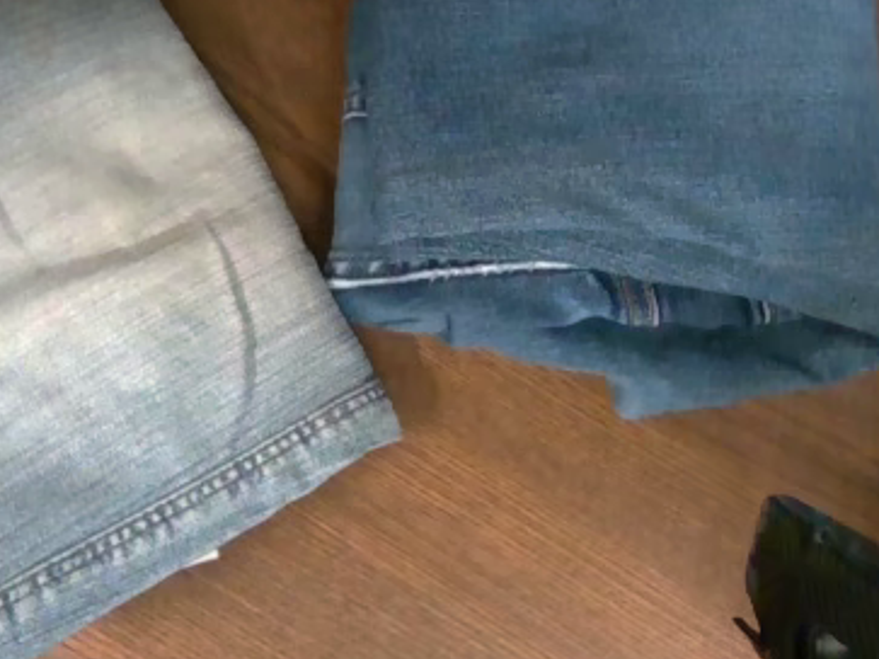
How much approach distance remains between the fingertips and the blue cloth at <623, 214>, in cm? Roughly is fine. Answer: 15 cm.
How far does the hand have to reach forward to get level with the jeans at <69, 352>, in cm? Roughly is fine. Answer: 14 cm.
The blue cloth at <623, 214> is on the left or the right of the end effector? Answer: Right.
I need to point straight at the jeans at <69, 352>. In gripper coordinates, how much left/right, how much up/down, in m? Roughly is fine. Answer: 0.10 m left, then 0.06 m down.
